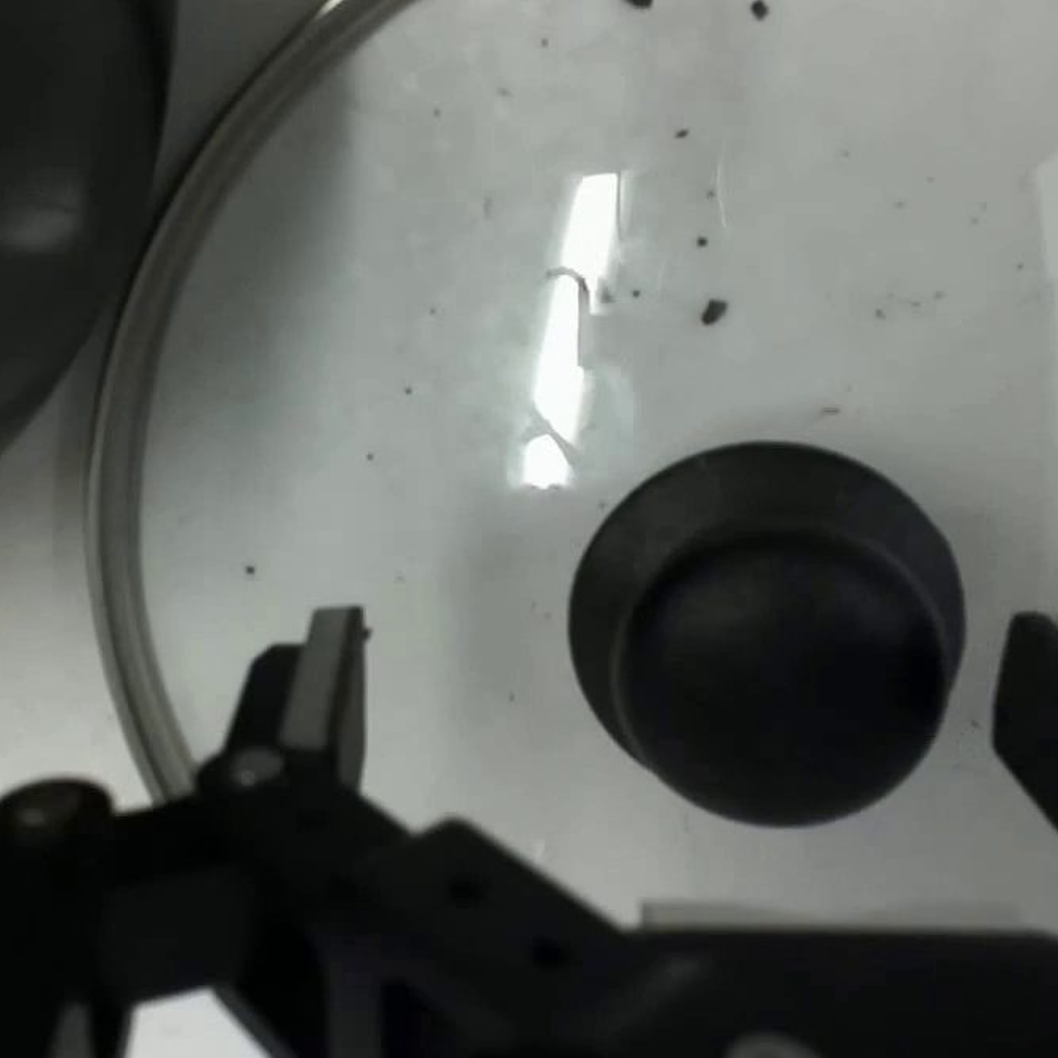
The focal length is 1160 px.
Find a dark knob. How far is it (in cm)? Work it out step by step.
Position in the image: (768, 583)
Edge pixels: (578, 570), (948, 688)
Apparent size = √((948 − 578)² + (688 − 570)²) = 388 px
True size ≈ 5.9 cm
Depth = focal length × true size ÷ apparent size = 1160 × 5.9 ÷ 388 = 17.6 cm
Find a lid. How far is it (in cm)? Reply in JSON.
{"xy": [768, 310], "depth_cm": 19.9}
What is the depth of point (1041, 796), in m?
0.15
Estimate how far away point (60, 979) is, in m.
0.09
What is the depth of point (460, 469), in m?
0.21
